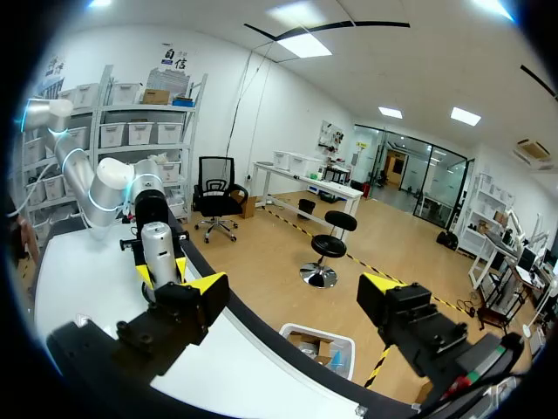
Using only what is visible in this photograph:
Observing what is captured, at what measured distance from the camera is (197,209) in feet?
5.543

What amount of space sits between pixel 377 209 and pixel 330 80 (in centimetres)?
343.7

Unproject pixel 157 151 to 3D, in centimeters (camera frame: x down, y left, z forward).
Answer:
(-70.5, 160.3, 171.6)

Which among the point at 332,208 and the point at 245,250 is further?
the point at 332,208

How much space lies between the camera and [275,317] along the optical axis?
1164 mm

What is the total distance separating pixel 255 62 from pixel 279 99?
0.869 m

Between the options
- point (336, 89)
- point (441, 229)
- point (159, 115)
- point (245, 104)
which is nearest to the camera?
point (159, 115)

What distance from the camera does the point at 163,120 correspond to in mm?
1727

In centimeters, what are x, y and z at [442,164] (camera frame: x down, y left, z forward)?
(-143.3, -483.8, 420.3)

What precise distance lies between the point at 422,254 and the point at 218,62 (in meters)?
4.394

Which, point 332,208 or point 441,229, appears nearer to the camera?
point 332,208

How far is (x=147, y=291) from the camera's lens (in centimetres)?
22.0

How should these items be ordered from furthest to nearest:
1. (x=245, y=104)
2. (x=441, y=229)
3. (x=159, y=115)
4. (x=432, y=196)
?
(x=432, y=196)
(x=441, y=229)
(x=245, y=104)
(x=159, y=115)

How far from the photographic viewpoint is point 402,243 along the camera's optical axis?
2778mm

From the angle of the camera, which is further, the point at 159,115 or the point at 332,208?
the point at 332,208

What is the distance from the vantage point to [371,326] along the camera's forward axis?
114.2 centimetres

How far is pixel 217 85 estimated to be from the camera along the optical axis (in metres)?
2.043

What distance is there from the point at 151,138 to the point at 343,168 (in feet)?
14.541

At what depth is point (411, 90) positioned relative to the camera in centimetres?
233.4

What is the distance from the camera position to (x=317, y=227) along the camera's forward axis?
2.780 meters

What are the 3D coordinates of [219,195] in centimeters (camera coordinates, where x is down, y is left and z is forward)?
(-17.2, 82.7, 203.9)

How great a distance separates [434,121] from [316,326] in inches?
199.04

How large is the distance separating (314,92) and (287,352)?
14.736ft
